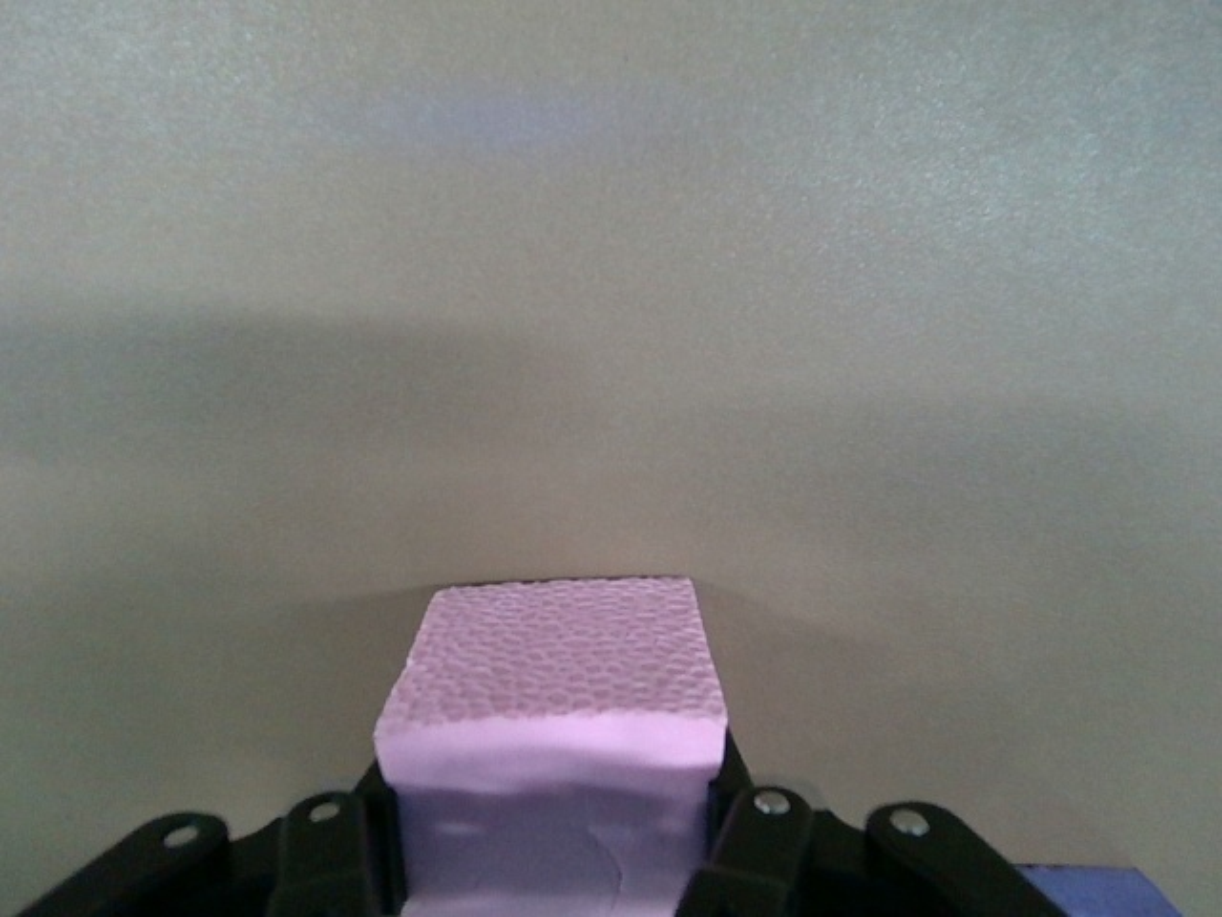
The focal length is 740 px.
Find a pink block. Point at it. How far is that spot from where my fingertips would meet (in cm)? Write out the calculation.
Where the fingertips would meet: pixel (567, 730), depth ~ 16.4 cm
Pink block: pixel (548, 736), depth ~ 11.7 cm
Ahead = object depth - fingertip depth = 11.7 - 16.4 = -4.7 cm
Right of the fingertips ~ 0.0 cm
Down from the fingertips ~ -1.6 cm
Total distance = sqrt(ahead**2 + right**2 + down**2) = sqrt((-4.7)**2 + 0.0**2 + (-1.6)**2) = 5.0 cm
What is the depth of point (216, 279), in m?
0.160
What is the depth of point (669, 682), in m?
0.128
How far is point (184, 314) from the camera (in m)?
0.162
